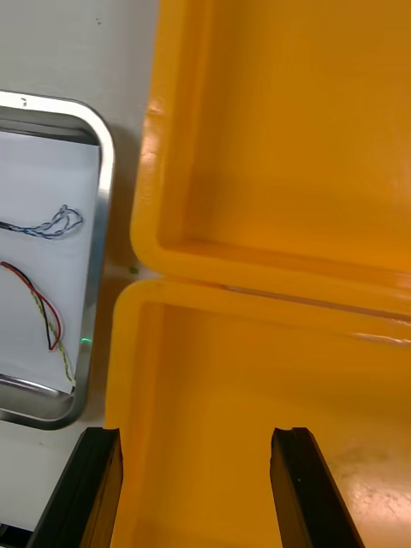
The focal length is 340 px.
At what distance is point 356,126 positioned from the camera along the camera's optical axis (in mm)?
239

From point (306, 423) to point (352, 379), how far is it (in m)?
0.05

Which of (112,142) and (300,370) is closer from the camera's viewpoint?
(112,142)

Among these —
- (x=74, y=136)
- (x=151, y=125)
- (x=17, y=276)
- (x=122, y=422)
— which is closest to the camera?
(x=151, y=125)

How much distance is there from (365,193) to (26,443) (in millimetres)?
371

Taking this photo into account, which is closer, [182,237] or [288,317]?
[288,317]

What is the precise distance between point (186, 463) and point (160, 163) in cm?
25.4

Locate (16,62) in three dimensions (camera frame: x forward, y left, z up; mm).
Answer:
(266, 144, 168)

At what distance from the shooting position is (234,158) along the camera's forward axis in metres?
0.25

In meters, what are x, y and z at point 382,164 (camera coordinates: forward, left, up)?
(0.241, -0.132, 0.078)

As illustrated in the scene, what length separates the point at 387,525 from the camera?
28.4 centimetres

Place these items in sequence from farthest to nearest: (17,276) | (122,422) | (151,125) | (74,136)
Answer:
(17,276) → (74,136) → (122,422) → (151,125)

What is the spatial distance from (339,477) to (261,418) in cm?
8.3

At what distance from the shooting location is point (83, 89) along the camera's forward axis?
262 millimetres

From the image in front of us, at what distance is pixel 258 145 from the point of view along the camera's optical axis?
9.81 inches

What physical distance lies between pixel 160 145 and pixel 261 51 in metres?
0.12

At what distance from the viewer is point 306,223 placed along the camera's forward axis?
25.4cm

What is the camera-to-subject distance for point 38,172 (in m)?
0.27

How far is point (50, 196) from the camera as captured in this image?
0.28 meters

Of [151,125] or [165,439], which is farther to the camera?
[165,439]

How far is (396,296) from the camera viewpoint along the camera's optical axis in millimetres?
193

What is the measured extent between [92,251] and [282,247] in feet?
0.47

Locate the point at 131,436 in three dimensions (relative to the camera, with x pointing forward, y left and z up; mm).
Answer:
(253, 50, -122)
